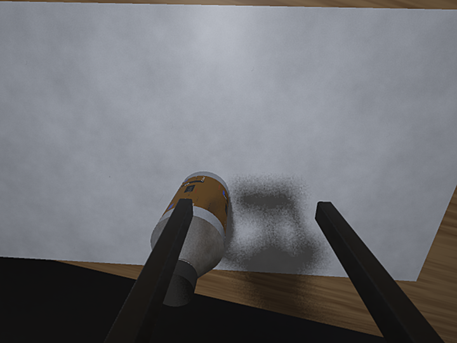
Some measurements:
- How far left or right, up or down, and forward or back must the fingertips move to reach the bottle located at 200,234 in inches? Reply in plain English.
- 1.5 in left, 1.8 in down and 1.4 in forward in the hand's frame.
- Checking alignment with the spot at pixel 369,153: does the arm go left or right? Tell me briefly.
- Confirmed: right.
- Up or down, and how much, to bring the fingers in line with the spot at pixel 427,141 in the wrist camera picture in inches? Answer in a sentence.
- You need 0.2 in up.
- Robot, is the spot at pixel 261,161 under 10 in from your finger tips?
- Yes.
- Where is the spot at pixel 427,141 left-right relative to the gripper fingers, and how far in inches? Answer in a sentence.
- It comes to 8.2 in right.
- Suppose you drive the end effector forward by 3 in. Would you still come up short of the spot at pixel 427,141?
- Yes.
